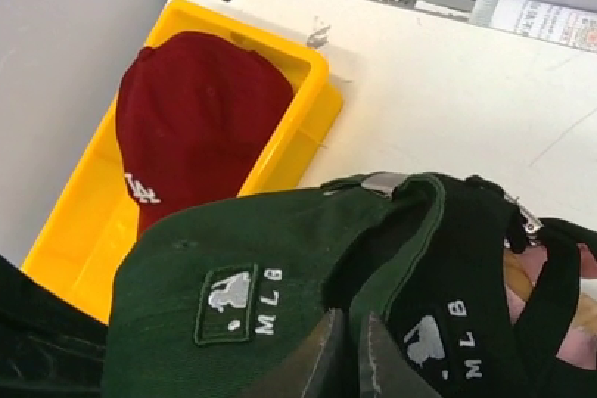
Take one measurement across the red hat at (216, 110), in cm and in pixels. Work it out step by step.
Physical size ~ 16.9 cm
Edges: (119, 148), (288, 83)
Size in the image = sqrt((288 - 119)**2 + (148 - 83)**2) = 181 px
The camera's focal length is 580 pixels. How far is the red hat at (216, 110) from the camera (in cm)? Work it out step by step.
Depth = focal length * physical size / size in the image = 580 * 16.9 / 181 = 54.2 cm
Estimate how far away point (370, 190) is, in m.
0.20
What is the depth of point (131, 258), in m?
0.20
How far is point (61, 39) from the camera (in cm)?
68.3
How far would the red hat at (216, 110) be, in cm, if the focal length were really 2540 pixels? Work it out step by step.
Depth = focal length * physical size / size in the image = 2540 * 16.9 / 181 = 237.2 cm
